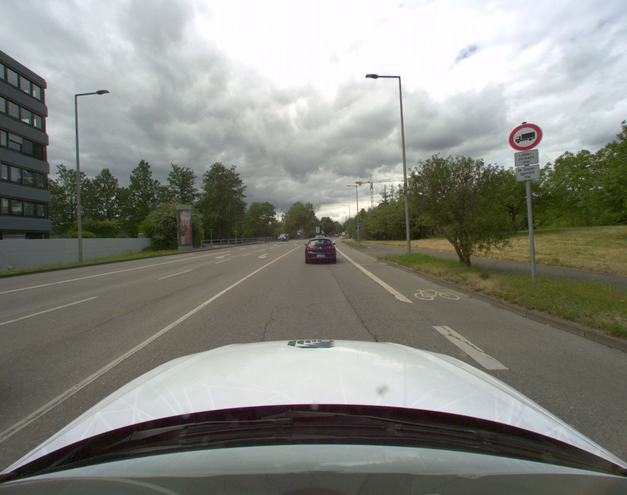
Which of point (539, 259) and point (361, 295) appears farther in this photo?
point (539, 259)

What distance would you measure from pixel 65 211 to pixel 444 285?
67316 mm

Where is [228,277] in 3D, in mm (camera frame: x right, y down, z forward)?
(-3289, 1113, 10870)

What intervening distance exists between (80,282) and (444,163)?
12.8m

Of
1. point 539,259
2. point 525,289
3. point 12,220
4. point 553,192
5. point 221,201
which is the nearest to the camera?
point 525,289

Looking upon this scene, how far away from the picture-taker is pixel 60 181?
2110 inches

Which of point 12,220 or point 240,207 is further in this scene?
point 240,207

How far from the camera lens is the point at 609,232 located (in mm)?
16162

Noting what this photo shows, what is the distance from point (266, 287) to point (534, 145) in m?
7.45

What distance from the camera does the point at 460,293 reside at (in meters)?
7.35

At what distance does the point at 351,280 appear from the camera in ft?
31.3

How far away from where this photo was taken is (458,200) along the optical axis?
761 cm

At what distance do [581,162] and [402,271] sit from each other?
28321mm

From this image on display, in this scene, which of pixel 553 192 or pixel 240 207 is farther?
pixel 240 207

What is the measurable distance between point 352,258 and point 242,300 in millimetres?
12343

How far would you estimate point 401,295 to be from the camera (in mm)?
7112

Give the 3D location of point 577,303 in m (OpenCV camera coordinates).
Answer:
(4.61, 0.95, 5.13)

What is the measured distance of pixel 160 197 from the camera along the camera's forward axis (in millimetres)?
52558

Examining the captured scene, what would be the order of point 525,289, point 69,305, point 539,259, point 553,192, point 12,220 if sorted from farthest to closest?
1. point 12,220
2. point 553,192
3. point 539,259
4. point 69,305
5. point 525,289

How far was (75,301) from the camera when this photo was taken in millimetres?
7012

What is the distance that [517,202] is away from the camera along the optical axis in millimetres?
18896

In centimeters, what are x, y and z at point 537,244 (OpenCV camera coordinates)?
(1165, -17, 1506)

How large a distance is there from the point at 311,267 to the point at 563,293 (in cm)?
1002
